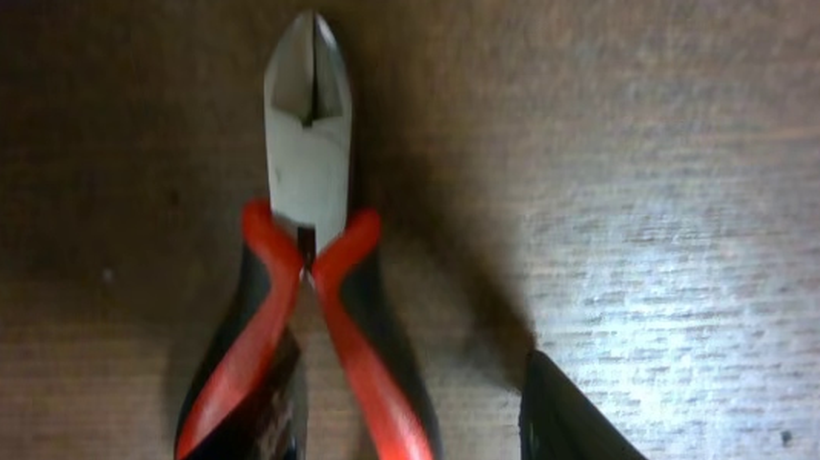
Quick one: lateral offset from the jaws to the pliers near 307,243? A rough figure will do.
It comes to 2 cm to the left.
